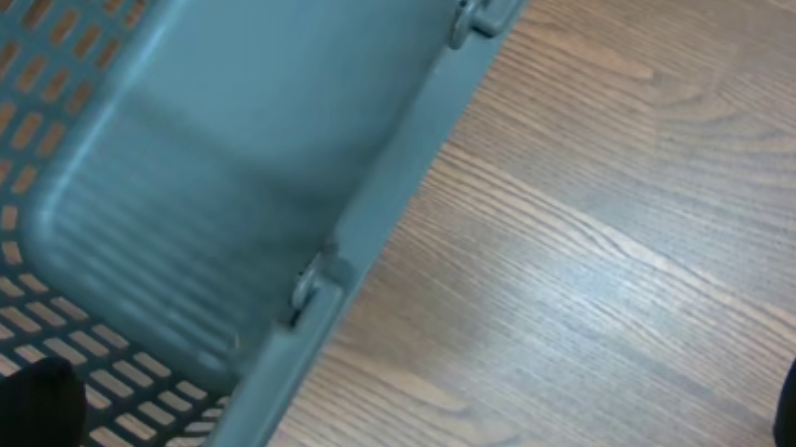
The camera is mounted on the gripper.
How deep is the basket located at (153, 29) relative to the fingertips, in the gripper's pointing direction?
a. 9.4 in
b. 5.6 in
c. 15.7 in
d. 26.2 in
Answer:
c.
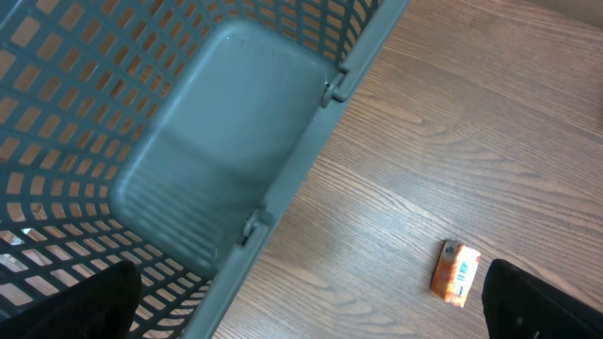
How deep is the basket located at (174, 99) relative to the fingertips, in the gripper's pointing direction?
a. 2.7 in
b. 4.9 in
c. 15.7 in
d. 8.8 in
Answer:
c.
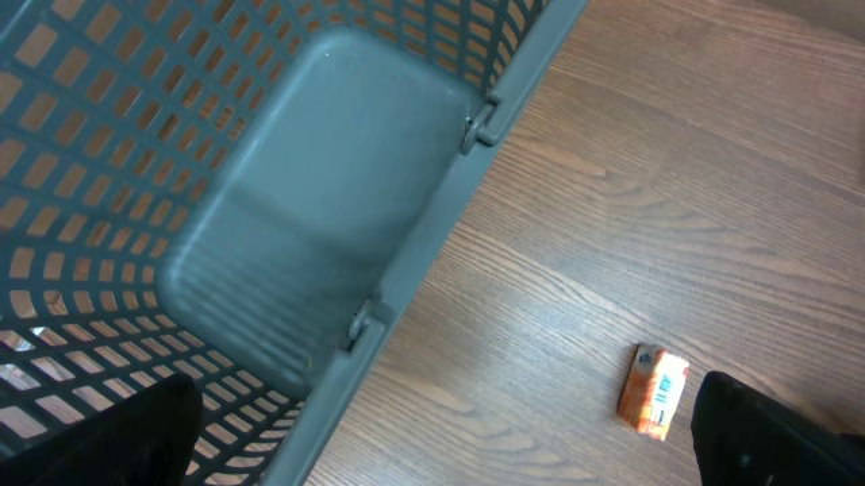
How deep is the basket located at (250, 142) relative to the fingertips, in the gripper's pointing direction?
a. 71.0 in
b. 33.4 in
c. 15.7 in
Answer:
c.
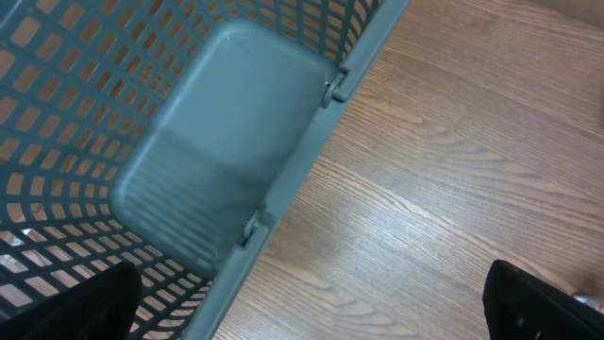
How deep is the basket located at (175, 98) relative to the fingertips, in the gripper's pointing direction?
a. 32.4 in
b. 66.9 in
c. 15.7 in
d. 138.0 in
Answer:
c.
